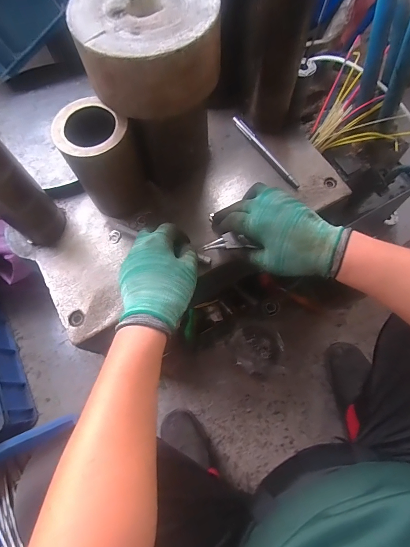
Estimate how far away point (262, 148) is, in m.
0.496
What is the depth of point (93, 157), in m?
0.369
